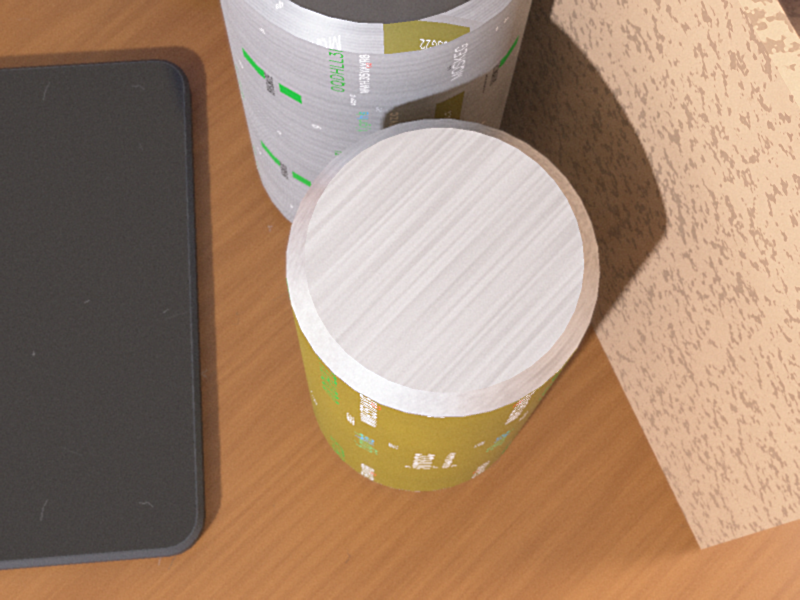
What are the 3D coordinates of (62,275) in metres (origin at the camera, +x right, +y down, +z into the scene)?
(-0.103, -0.007, 0.357)

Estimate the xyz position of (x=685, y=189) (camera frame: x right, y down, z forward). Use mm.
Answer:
(63, -24, 259)

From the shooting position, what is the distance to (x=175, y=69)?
379mm

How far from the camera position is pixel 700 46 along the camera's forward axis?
0.23 meters

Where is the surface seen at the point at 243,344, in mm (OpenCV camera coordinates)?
(-48, 14, 361)

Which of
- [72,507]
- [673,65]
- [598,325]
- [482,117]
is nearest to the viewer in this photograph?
[673,65]

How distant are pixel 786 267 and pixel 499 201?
59 millimetres

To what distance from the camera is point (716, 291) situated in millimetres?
264

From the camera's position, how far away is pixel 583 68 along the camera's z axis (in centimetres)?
29.0

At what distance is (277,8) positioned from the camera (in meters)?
0.24

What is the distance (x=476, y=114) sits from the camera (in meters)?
0.29

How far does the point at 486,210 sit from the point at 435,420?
0.04m

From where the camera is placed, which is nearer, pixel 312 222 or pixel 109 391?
pixel 312 222

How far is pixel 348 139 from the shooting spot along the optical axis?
286 mm

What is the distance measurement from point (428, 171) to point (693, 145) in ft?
0.18

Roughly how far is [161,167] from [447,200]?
151 millimetres

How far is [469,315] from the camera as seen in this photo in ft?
0.78

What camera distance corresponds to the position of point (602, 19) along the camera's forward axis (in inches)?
10.53

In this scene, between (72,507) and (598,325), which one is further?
(598,325)

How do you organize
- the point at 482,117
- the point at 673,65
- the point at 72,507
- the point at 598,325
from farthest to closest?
the point at 598,325
the point at 72,507
the point at 482,117
the point at 673,65

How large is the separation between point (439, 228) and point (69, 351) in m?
0.15

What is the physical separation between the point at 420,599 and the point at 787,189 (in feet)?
0.58
